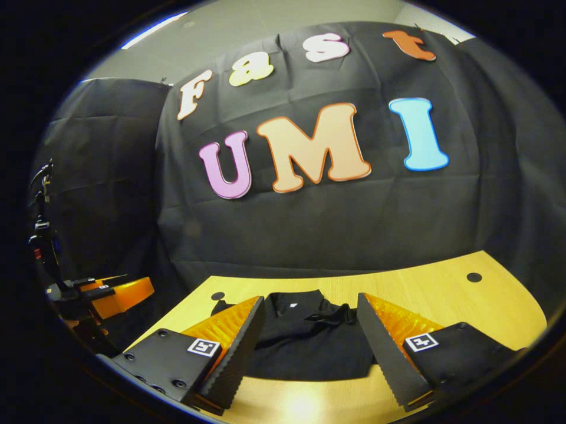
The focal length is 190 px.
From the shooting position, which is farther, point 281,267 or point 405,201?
point 281,267

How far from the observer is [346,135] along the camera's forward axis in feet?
2.002

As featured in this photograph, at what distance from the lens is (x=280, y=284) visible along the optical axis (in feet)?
1.942

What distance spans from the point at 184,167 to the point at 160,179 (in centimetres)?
21.5

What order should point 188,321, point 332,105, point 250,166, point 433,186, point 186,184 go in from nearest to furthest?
1. point 188,321
2. point 433,186
3. point 332,105
4. point 250,166
5. point 186,184

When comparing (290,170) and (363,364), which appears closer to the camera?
(363,364)

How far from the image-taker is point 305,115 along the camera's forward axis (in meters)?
0.644

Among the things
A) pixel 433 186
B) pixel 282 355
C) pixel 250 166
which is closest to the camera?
pixel 282 355

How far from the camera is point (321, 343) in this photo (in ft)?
0.961

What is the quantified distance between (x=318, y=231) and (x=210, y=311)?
0.494m

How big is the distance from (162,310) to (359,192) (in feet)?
4.278

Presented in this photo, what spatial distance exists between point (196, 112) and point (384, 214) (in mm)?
1014

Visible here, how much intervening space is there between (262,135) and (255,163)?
0.131m

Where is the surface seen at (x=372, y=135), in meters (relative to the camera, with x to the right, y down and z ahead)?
(0.297, -0.312, 0.576)

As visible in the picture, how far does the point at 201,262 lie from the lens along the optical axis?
95.7 centimetres

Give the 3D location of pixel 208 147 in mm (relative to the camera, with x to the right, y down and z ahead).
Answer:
(-353, -347, 822)

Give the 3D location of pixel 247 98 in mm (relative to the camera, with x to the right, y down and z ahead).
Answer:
(-169, -565, 702)

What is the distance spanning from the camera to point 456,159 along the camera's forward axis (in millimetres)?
450

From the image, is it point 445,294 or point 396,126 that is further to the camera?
point 396,126

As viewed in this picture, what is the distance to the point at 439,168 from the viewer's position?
49.2 cm

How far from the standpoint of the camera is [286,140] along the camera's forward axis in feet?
2.266

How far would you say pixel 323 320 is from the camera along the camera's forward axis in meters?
0.353

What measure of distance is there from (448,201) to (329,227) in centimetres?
46.0
